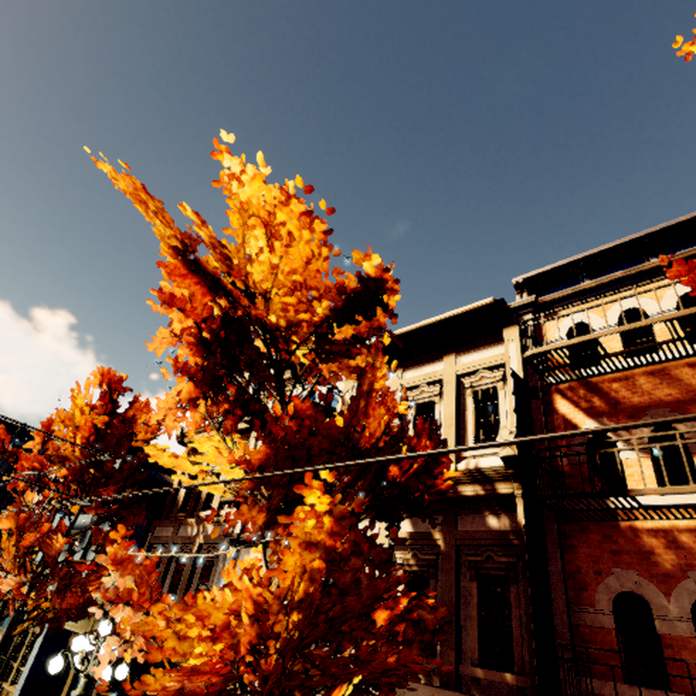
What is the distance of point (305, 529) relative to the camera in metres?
5.11

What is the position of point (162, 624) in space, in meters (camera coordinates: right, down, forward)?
(-2.67, 3.91, 6.58)

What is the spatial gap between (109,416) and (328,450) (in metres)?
13.1

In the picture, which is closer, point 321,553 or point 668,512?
point 321,553

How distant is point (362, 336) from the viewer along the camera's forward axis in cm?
709

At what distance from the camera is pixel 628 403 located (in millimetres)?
8523

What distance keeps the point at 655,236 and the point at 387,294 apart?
6417 mm

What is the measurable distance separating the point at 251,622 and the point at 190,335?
3907 mm

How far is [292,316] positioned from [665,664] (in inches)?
282

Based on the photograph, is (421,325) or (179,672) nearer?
(179,672)

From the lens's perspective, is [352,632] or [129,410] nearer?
[352,632]

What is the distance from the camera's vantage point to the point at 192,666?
4384mm

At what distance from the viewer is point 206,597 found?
229 inches

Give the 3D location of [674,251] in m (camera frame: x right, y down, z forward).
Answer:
(6.47, -1.95, 9.27)

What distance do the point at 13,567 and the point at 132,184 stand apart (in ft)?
43.1

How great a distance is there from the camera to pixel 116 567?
6.64 m

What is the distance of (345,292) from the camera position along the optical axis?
21.2ft

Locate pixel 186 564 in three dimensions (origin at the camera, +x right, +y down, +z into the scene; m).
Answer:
(-5.31, 7.01, 14.98)

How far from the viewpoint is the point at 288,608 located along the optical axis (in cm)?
509

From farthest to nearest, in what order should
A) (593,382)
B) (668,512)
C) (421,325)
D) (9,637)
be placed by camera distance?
(9,637) → (421,325) → (593,382) → (668,512)

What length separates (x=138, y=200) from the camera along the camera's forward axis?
22.8ft

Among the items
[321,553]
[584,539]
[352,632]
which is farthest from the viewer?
[584,539]

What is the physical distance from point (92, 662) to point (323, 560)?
20.9 ft
